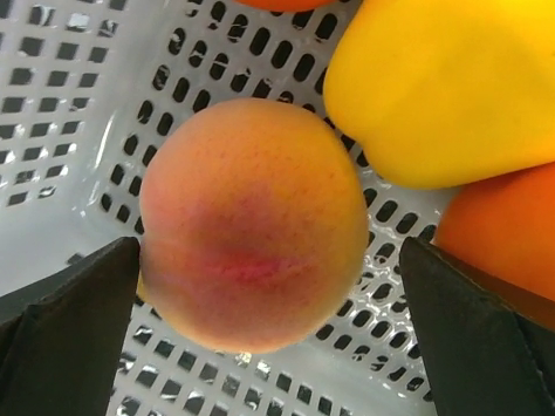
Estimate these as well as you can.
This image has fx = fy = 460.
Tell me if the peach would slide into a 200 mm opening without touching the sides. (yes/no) yes
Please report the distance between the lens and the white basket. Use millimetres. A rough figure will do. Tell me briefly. Roughly 154 mm.
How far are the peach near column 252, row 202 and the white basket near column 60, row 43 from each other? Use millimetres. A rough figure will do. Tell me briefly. approx 88 mm
